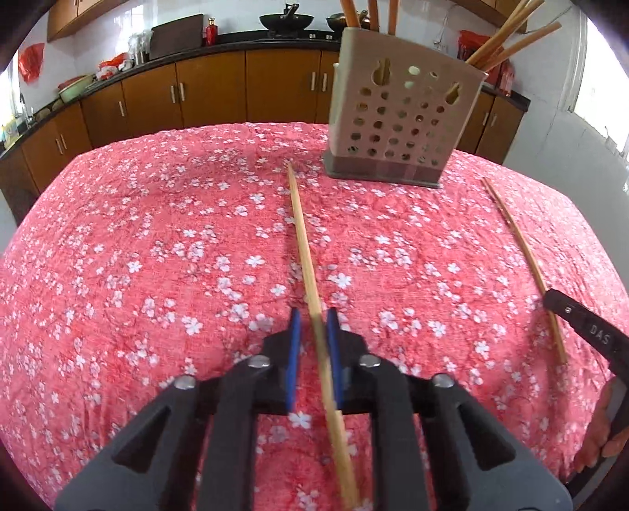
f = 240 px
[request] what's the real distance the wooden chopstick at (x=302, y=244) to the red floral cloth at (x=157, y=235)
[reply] 11.5 cm.
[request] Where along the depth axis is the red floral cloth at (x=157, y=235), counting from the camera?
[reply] 15.9 cm.
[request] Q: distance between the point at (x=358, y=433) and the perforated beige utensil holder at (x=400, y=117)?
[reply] 22.7 cm.
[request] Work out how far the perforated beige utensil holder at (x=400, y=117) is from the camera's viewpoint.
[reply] 17.4 cm.
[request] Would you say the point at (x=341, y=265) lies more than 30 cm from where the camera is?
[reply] No.
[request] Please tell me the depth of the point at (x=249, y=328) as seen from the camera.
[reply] 12.3 cm.
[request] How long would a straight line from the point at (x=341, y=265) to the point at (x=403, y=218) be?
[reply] 7.9 cm.
